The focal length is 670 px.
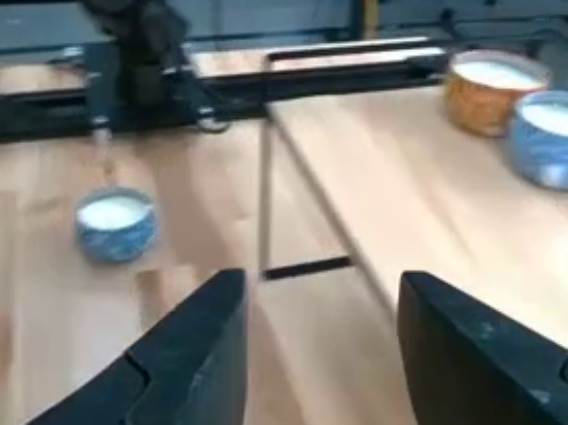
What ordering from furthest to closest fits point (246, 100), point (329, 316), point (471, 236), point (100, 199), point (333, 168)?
point (246, 100) > point (100, 199) > point (329, 316) > point (333, 168) > point (471, 236)

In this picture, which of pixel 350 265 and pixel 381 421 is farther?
pixel 350 265

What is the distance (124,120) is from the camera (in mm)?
669

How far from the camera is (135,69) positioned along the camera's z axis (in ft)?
2.203

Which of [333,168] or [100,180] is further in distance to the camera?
[100,180]

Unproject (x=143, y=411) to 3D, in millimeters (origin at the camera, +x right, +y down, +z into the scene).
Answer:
(-13, 18, 63)

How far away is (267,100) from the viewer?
0.743 m

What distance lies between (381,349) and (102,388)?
16.52 inches

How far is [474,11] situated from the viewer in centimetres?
341.1

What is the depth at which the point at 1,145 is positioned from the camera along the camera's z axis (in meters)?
0.662

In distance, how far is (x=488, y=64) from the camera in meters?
0.424

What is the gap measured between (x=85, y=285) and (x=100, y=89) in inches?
11.13

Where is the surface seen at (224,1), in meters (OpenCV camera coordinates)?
(-0.301, -1.062, 3.306)

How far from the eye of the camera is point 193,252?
1.785ft

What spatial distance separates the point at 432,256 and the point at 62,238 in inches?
13.42

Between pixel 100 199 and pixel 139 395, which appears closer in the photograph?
pixel 139 395

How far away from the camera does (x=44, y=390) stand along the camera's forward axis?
1.395ft

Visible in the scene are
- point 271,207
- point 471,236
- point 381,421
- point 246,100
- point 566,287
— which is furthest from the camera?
point 246,100

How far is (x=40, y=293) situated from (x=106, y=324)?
0.204ft

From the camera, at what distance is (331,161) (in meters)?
0.388

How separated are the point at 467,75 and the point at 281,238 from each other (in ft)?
0.724

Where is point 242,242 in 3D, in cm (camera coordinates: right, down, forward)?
(-3.4, 2.4, 55.7)

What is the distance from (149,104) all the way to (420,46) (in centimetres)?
41.0
